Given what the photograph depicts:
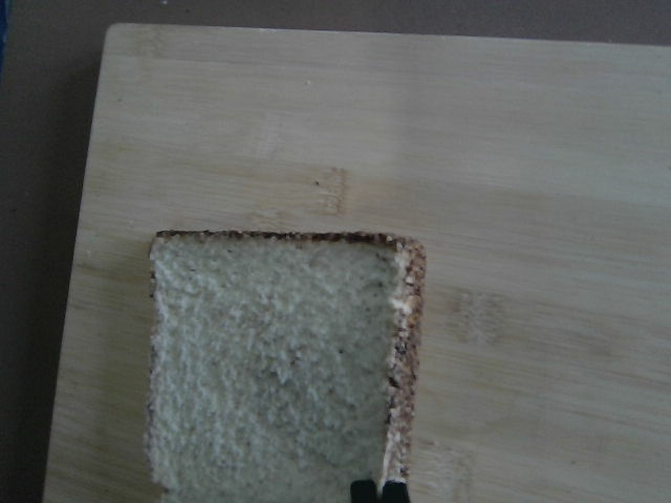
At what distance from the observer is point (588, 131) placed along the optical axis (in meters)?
0.170

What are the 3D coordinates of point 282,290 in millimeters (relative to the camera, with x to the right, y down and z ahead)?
(-16, 12, 146)

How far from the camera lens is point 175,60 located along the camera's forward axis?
0.213 m

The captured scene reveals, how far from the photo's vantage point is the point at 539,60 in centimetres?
17.6

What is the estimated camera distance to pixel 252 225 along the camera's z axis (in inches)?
7.88

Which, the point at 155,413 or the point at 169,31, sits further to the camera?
the point at 169,31

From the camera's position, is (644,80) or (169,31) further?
(169,31)

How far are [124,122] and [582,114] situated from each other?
0.618 feet

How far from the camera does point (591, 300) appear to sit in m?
0.167

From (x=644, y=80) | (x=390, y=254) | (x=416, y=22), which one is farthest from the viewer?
(x=416, y=22)

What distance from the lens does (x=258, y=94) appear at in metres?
0.203

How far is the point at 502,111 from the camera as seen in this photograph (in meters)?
0.178

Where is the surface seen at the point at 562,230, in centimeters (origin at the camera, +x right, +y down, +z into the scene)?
(7.9, -0.7, 17.0)

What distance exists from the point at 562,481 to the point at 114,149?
0.223m

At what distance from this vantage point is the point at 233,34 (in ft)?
0.681

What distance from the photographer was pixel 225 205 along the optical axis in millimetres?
203

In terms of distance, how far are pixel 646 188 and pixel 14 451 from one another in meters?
0.298

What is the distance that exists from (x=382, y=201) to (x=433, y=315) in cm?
4.7

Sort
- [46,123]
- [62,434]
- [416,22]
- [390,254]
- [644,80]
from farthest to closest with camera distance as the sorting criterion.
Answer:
[46,123], [62,434], [416,22], [644,80], [390,254]

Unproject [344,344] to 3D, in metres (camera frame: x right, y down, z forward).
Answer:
(0.002, 0.028, 0.142)

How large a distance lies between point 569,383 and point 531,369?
0.013m

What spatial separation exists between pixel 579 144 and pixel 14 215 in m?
0.258

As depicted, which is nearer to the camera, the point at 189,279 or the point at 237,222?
the point at 189,279
